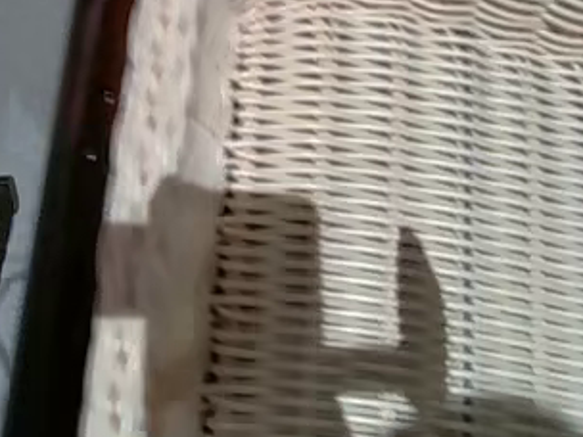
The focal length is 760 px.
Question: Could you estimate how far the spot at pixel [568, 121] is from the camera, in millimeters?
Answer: 264 mm, roughly.

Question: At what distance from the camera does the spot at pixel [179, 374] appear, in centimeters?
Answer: 21.1 cm or so.

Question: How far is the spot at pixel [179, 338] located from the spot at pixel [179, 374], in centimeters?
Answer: Around 1.0 cm, point to point.

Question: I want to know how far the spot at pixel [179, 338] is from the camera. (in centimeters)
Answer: Roughly 21.0 cm from the viewpoint.

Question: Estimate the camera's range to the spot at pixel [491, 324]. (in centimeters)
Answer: Looks like 26.0 cm.

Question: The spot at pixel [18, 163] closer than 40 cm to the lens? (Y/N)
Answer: N

